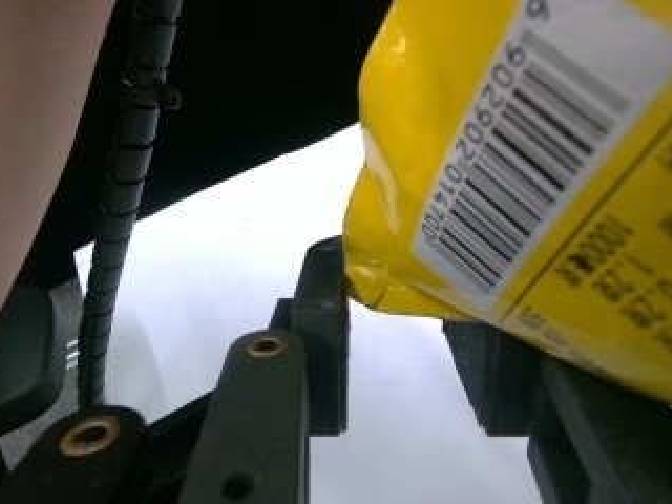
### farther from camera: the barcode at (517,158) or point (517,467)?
Point (517,467).

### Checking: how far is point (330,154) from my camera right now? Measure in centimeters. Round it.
38 cm.

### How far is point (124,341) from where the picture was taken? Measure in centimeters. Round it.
28 cm.

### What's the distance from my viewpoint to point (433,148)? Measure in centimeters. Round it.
6 cm.

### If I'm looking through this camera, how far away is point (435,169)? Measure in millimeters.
62 mm.

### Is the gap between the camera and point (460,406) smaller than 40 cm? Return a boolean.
True

